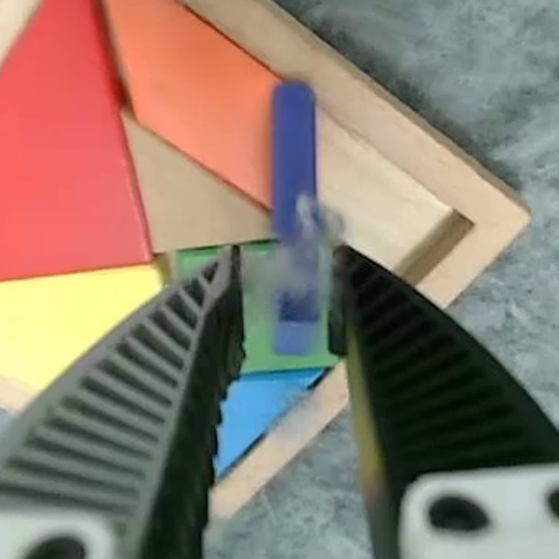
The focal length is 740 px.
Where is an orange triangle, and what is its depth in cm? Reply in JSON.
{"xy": [185, 72], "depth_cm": 13.9}
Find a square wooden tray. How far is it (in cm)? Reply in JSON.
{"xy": [461, 226], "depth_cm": 15.8}
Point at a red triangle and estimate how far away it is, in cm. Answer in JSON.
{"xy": [28, 170], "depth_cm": 14.9}
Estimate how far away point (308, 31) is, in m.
0.138
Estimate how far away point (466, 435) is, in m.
0.086
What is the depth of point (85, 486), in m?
0.080
